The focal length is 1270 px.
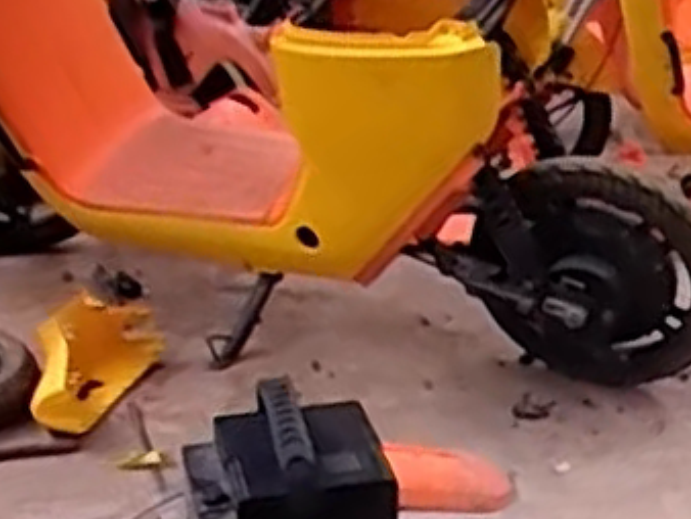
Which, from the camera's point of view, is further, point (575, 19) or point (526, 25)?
point (575, 19)

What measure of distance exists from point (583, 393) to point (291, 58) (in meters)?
0.69

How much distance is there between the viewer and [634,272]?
1832 mm

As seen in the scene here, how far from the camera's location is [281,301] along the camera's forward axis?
2.10 m

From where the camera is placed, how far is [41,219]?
2198mm

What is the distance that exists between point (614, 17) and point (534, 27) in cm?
95.6

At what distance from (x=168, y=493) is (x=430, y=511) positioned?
327 millimetres

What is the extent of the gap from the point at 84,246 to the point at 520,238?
0.80 m

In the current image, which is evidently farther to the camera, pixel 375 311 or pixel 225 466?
pixel 375 311

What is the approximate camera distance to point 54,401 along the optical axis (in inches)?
66.17

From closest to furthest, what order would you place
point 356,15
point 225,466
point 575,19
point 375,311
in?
1. point 225,466
2. point 356,15
3. point 375,311
4. point 575,19

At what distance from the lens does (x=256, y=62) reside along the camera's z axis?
250.5 centimetres

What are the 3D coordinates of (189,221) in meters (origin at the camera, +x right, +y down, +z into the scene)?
(-0.227, -0.054, 1.877)

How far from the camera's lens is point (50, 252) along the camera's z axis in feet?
7.38

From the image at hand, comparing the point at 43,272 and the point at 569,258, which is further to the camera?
the point at 43,272

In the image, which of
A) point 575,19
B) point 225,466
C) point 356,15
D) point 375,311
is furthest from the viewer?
point 575,19

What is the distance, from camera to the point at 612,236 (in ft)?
5.94

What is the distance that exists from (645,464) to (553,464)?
0.444ft

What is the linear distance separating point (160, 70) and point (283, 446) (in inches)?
50.59

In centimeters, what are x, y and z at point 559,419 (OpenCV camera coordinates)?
(31.6, 23.7, 185.4)

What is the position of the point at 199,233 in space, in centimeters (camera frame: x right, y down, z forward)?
(-21.7, -3.7, 191.1)

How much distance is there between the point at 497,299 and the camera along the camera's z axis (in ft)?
6.08

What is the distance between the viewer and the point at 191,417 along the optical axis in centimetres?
180.0
